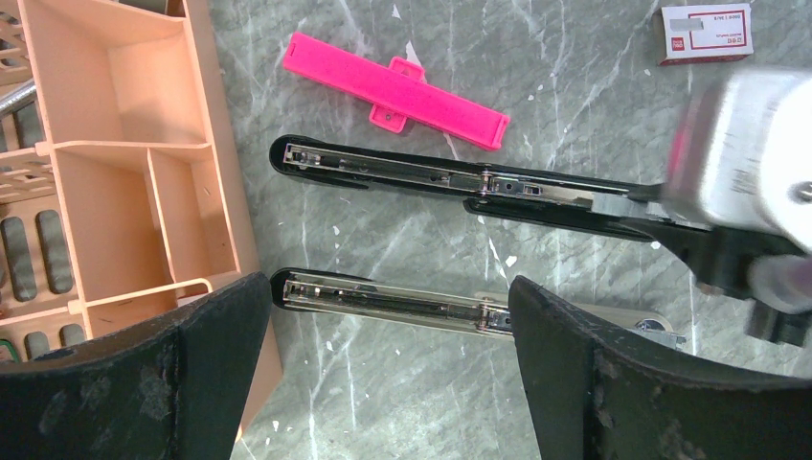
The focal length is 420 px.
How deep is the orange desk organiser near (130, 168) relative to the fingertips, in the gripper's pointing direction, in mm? 110 millimetres
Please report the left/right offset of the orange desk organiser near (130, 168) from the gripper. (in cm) Left: 17 centimetres
